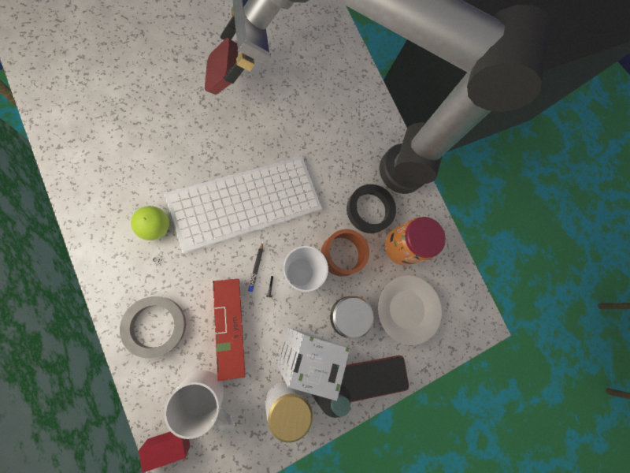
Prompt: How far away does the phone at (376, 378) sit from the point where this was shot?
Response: around 69.7 centimeters

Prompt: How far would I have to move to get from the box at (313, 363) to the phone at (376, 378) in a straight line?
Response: around 26.5 centimeters

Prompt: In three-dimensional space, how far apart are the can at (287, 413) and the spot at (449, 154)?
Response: around 147.6 centimeters

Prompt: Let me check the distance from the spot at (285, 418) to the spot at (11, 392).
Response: around 53.2 centimeters

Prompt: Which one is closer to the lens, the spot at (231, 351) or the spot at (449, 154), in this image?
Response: the spot at (231, 351)

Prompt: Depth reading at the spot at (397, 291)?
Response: around 74.5 centimeters

